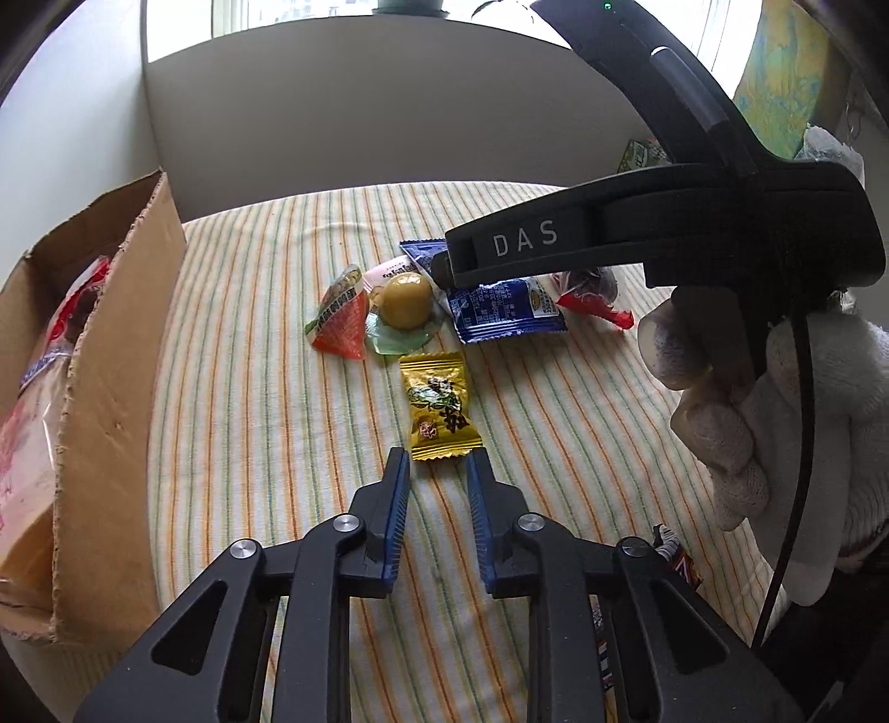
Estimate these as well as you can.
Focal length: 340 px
I need the width of the yellow candy packet near (439, 409). Tell me briefly.

Just about 2.4 cm.

What distance is the yellow ball-shaped sweet near (409, 301) from the camera at? Tell me briefly.

Looks like 15.5 cm.

Checking: how far is the orange-red triangular pack near (342, 323) from my camera right now? Tell me briefly.

14.3 cm or so.

